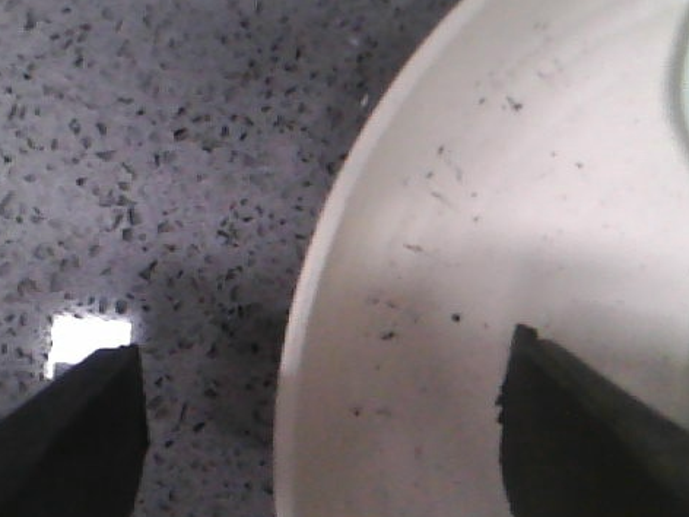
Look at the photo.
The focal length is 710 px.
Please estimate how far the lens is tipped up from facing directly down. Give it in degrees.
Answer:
4°
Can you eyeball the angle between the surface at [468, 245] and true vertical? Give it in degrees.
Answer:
87°
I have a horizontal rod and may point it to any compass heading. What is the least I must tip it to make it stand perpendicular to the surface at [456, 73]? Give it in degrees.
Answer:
25°
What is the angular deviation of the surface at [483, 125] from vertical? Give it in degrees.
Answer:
56°
